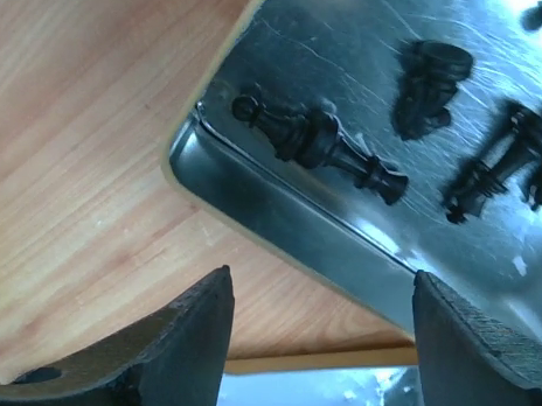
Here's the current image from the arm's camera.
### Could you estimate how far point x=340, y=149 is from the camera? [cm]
16.5 cm

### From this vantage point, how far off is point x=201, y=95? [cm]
16.5 cm

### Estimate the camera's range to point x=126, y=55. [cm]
16.6 cm

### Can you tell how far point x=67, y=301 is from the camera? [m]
0.211 m

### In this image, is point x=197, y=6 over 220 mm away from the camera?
no

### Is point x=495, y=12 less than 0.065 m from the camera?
no

